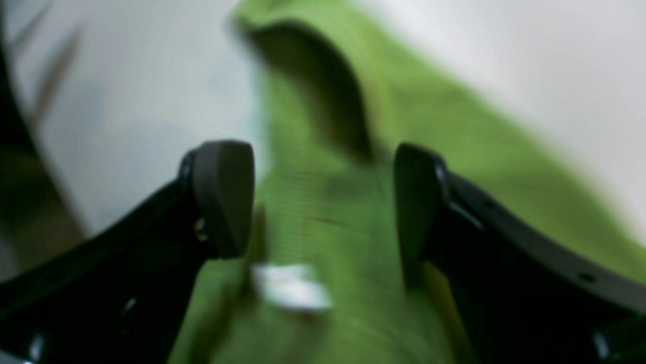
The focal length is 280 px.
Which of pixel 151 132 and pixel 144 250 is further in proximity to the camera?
pixel 151 132

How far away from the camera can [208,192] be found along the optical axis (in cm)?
7.5

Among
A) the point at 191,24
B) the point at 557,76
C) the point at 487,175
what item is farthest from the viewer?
the point at 191,24

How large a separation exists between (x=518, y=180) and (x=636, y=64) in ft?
0.357

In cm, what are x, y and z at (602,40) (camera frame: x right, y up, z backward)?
(15.4, 7.9, -15.0)

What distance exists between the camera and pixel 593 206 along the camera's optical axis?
0.407ft

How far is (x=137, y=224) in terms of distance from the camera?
2.56 inches

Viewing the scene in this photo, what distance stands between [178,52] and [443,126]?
0.585ft

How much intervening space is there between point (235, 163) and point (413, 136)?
7.8cm

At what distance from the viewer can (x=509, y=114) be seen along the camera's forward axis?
0.149 m

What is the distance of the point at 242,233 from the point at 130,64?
0.179 metres

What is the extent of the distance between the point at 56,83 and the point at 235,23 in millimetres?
144

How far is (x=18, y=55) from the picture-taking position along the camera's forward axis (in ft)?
0.696

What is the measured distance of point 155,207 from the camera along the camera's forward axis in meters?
0.071

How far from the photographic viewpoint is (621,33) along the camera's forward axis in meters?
0.149

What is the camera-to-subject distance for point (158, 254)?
0.220ft

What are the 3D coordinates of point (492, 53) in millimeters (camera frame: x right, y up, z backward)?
(96, 73, -157)

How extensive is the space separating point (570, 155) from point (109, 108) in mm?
283

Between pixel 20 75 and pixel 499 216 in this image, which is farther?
pixel 20 75

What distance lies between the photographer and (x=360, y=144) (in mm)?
126

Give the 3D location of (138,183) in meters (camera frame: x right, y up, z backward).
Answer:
(-0.120, -0.001, -0.179)

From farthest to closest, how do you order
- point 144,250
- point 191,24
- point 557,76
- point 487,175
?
point 191,24, point 557,76, point 487,175, point 144,250
